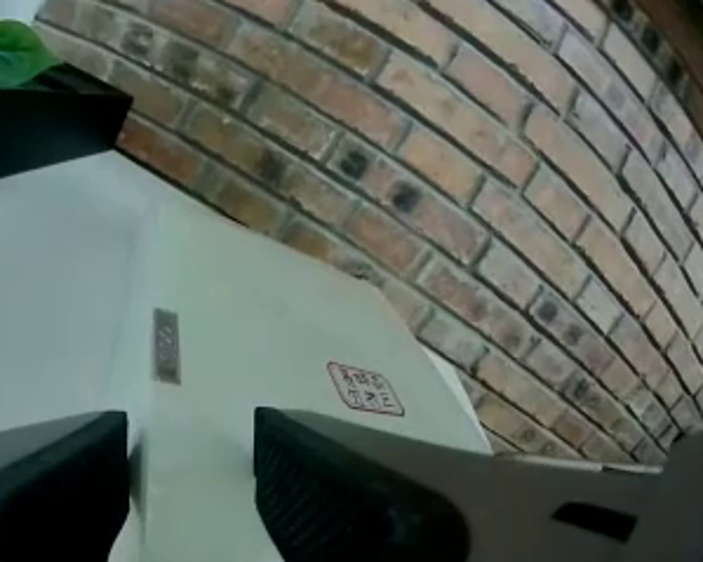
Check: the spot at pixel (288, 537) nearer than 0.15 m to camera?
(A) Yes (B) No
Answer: (A) Yes
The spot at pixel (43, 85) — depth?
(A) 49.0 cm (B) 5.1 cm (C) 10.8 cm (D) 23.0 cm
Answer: (D) 23.0 cm
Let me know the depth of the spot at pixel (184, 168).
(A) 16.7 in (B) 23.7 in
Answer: (A) 16.7 in
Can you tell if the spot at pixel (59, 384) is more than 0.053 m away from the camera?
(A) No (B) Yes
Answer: (B) Yes
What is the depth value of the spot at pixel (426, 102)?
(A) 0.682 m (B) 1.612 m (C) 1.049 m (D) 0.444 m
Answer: (D) 0.444 m
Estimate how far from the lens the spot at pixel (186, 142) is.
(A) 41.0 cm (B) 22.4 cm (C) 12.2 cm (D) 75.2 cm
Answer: (A) 41.0 cm
